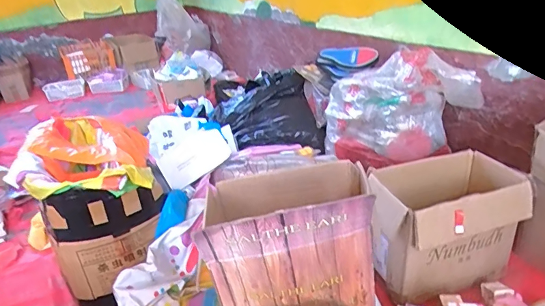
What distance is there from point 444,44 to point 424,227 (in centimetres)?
92.9

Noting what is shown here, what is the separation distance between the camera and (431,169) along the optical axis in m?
1.240

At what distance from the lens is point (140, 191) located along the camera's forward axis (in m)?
1.091

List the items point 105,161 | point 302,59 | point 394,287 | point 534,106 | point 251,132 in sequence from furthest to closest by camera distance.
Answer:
point 302,59 > point 251,132 > point 534,106 > point 105,161 > point 394,287

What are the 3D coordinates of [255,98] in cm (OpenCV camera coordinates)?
(-7.5, -23.2, 178.6)

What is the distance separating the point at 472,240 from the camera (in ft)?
3.560

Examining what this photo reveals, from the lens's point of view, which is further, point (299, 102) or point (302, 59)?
point (302, 59)

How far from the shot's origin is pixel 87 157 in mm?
1226

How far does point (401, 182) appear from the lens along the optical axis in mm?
1223

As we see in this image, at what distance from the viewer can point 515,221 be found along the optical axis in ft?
3.626

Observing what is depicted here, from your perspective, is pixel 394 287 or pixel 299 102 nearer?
pixel 394 287

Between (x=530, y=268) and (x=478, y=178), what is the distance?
0.972ft

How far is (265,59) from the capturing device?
284.2 cm

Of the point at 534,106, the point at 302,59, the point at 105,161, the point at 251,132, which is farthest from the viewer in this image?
the point at 302,59

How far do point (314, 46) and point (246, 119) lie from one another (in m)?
0.899

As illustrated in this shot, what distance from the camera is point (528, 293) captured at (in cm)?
112.5

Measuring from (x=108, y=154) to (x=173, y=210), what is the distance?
0.264 metres

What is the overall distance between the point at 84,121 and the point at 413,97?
3.566ft

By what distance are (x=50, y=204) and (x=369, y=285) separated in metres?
0.762

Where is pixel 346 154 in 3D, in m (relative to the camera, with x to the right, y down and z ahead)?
(0.271, 0.006, 1.525)

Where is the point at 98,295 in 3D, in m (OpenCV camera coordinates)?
(-0.492, 0.401, 1.176)

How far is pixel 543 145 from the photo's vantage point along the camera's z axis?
3.535ft
